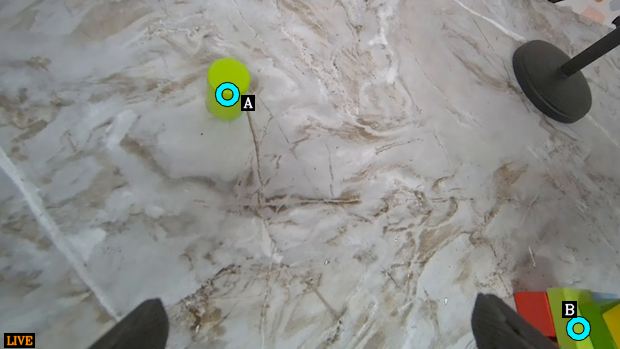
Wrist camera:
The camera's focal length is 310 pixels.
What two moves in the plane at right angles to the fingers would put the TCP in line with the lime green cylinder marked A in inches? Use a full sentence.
Before approaching the lime green cylinder marked A, the arm must first move 2.5 inches to the left and 0.7 inches up.

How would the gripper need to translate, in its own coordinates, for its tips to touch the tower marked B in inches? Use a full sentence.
I can touch the tower marked B with my fingertips by moving 7.4 inches to the right, 5.0 inches down and 3.2 inches forward.

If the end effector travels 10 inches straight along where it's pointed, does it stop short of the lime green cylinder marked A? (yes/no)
no

